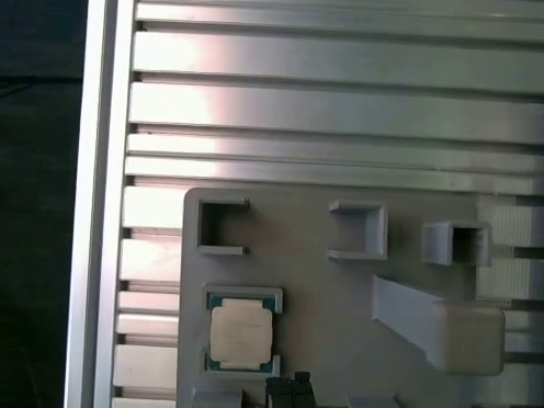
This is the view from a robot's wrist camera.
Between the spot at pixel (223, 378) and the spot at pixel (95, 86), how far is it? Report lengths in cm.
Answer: 24.0
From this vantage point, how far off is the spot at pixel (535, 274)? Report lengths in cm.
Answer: 33.0
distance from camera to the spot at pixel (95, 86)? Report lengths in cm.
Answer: 33.4
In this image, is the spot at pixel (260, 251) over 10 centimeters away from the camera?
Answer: yes
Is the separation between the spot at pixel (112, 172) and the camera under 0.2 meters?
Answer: no
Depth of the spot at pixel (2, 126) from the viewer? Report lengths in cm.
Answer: 120.0
